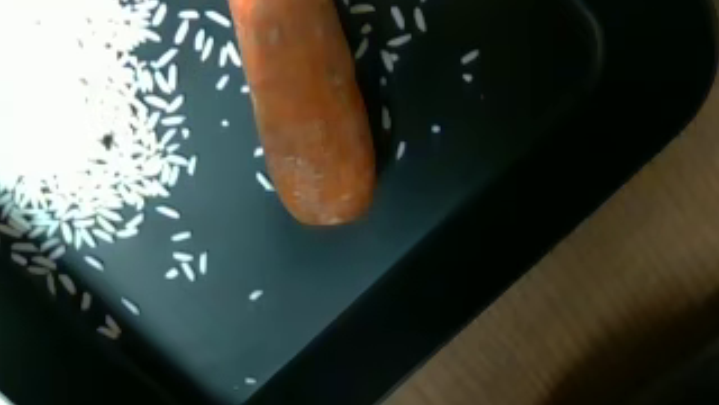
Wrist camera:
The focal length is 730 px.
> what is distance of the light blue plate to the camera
This image doesn't seem to have a light blue plate in it.
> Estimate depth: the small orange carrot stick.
17.6 centimetres
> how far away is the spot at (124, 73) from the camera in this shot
19.5 centimetres
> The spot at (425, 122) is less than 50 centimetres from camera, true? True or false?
True
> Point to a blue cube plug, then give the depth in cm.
I can't see the blue cube plug here.
